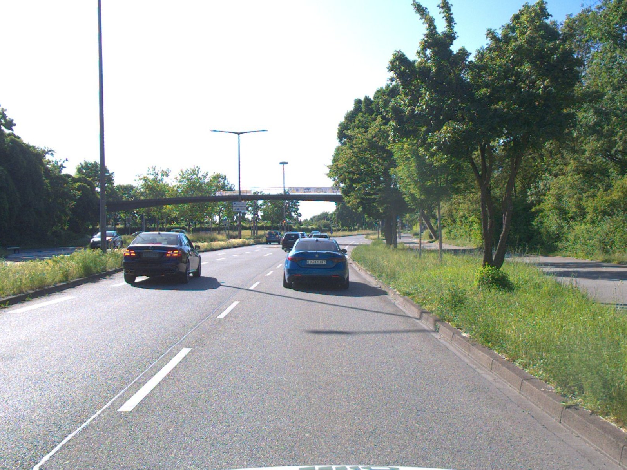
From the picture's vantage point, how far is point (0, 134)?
5536 cm

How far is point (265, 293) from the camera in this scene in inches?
640

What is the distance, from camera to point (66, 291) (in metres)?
16.3

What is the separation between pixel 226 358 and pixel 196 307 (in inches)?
208

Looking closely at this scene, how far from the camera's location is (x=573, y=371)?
578cm

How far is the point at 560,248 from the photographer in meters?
32.2

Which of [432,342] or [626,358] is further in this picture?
[432,342]

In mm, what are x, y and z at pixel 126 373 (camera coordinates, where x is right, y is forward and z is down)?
(-2079, 7051, 1465)

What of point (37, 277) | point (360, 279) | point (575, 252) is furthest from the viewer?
point (575, 252)

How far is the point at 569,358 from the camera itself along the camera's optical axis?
5.75 m

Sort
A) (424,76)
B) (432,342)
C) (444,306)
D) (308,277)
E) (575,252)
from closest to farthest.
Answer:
(432,342)
(444,306)
(424,76)
(308,277)
(575,252)

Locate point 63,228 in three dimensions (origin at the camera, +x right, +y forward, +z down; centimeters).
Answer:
(-2971, 7529, -75)

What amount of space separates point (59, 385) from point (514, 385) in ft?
15.5

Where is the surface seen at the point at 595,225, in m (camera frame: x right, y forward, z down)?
(12.89, 28.86, -0.42)

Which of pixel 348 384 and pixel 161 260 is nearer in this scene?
pixel 348 384

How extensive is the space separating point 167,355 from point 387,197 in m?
38.0

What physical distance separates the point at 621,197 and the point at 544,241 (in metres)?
8.59

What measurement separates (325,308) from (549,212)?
982 inches

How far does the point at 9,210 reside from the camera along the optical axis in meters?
54.8

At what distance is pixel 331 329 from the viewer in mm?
10406

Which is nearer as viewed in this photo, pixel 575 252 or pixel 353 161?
pixel 575 252

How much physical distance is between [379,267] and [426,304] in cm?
934

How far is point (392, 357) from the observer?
8.20 meters
